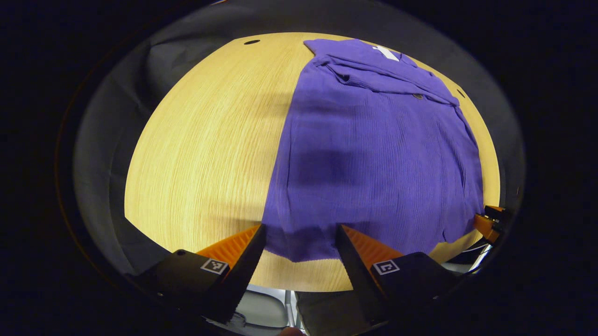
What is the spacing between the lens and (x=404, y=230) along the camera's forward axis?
0.128 meters

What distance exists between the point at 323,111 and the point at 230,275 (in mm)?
209

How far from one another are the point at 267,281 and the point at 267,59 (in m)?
0.442

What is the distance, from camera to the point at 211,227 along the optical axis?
0.472 ft

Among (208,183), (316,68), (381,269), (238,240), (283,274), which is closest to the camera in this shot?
(381,269)

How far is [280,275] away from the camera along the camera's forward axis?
0.429ft

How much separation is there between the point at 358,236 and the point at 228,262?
0.107 m

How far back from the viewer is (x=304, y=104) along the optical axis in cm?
18.2

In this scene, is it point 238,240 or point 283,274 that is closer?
point 238,240

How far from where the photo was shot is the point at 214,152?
0.561 ft

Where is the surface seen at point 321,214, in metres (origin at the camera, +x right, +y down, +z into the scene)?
(0.023, 0.050, 0.142)

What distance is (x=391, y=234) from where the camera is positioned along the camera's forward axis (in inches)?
5.08

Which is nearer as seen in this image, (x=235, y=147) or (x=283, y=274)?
(x=283, y=274)

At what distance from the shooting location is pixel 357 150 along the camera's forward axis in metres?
0.159

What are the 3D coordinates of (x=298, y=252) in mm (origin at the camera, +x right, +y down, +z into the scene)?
(0, 96, 134)

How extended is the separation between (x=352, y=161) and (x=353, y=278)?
0.427ft

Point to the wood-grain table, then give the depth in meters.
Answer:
(205, 140), 0.178 meters

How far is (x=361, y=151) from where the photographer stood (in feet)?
0.519
